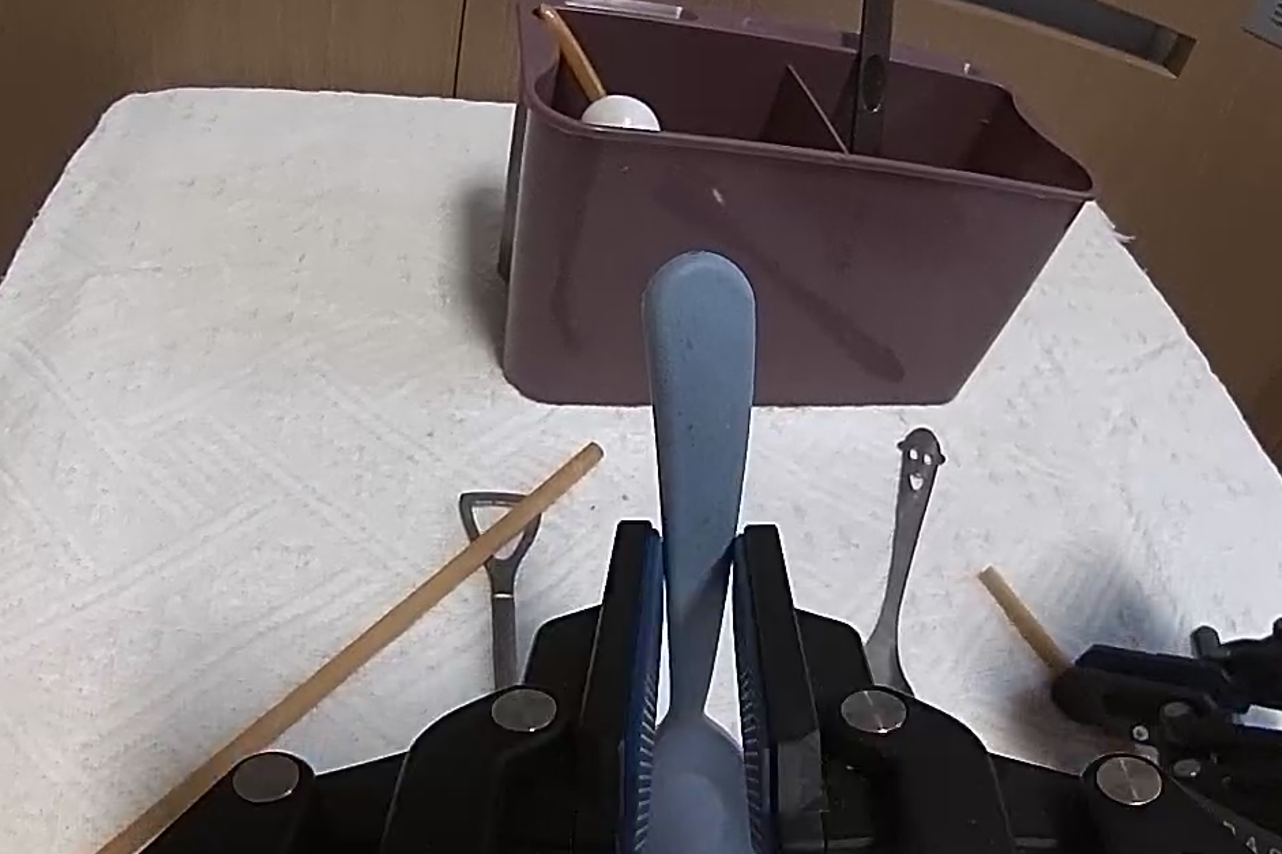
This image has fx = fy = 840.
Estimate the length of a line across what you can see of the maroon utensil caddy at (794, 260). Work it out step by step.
True span ≈ 13.2 cm
Edges: (791, 404), (801, 28)
Span in the image = √((801 - 791)² + (404 - 28)²) = 376 px
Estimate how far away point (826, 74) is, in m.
0.289
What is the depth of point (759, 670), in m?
0.090
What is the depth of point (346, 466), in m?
0.231
